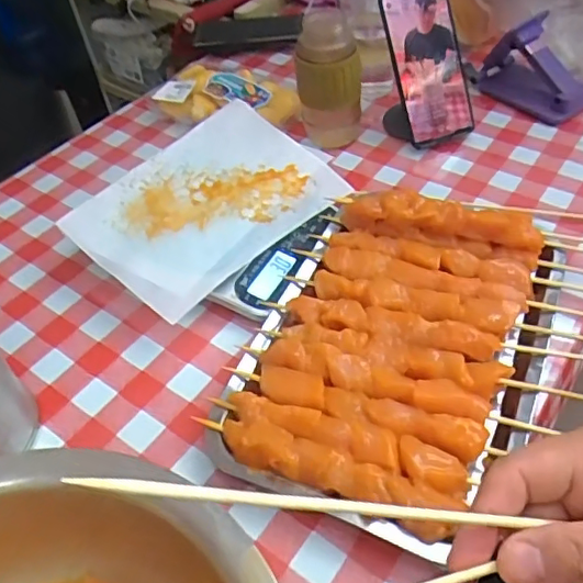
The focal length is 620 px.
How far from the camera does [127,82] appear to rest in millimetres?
1202

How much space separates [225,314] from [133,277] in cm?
8.3

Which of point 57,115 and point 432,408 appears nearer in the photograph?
point 432,408

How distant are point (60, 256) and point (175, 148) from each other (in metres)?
0.154

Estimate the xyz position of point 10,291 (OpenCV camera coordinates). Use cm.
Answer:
(-25.9, -0.1, 58.9)

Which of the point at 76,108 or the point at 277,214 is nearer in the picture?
the point at 277,214

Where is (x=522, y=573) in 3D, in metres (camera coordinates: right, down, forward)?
(0.095, 0.115, 0.258)

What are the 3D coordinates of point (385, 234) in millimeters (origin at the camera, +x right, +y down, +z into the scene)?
(82, -50, 531)

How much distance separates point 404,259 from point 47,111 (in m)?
1.311

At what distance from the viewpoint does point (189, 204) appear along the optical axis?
585 mm

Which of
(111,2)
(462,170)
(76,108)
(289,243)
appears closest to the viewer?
(289,243)

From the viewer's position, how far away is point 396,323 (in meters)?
0.471

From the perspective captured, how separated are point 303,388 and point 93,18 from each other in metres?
1.006

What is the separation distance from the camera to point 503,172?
58.9 cm

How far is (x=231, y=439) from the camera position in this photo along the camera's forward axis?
1.395 ft

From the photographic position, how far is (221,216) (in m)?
0.563

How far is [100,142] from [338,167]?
30.2 centimetres

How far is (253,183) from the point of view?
23.08 inches

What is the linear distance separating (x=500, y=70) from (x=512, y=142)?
0.364 ft

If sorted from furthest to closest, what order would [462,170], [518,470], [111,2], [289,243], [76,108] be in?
1. [76,108]
2. [111,2]
3. [462,170]
4. [289,243]
5. [518,470]

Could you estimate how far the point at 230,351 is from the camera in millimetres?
509

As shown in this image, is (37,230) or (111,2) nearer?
(37,230)

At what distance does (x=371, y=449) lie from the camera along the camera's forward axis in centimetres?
40.1
